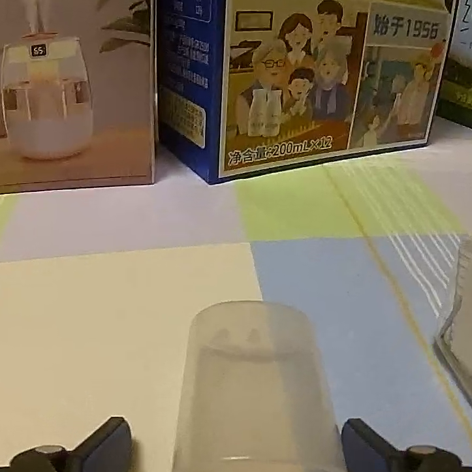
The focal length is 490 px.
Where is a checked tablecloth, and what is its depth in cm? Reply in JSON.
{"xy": [54, 300], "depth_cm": 22.5}
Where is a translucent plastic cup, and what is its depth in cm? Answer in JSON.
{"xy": [257, 410], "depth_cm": 14.1}
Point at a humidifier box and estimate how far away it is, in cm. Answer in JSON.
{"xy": [49, 70], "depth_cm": 25.0}
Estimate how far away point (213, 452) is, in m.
0.131
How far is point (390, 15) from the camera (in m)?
0.297
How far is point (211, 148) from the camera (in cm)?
30.0
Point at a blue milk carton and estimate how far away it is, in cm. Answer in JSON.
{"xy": [316, 38], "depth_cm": 28.2}
